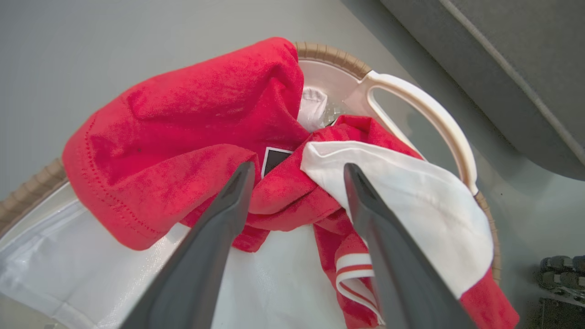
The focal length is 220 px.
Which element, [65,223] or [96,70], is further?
[96,70]

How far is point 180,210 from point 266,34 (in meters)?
0.31

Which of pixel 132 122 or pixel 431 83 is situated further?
pixel 431 83

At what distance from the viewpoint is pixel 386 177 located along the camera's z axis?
137 millimetres

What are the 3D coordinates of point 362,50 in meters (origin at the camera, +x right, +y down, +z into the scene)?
(0.118, -0.181, 0.374)

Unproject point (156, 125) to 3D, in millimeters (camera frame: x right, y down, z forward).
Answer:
(-80, -19, 130)

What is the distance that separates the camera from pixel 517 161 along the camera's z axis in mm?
376

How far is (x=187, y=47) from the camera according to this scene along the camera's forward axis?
315mm

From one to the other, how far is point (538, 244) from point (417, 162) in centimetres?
42.0

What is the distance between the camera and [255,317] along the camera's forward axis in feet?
0.66

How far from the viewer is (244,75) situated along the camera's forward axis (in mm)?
143

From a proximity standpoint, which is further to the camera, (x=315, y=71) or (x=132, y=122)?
(x=315, y=71)

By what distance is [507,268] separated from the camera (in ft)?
1.06

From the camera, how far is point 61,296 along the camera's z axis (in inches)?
5.17

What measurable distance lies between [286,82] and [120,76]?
264 mm

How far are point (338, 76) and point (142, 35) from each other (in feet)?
0.99

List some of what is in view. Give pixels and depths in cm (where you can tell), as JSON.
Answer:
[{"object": "clothing", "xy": [192, 118], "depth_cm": 13.9}, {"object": "basket", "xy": [425, 110]}]

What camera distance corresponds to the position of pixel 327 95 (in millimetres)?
193
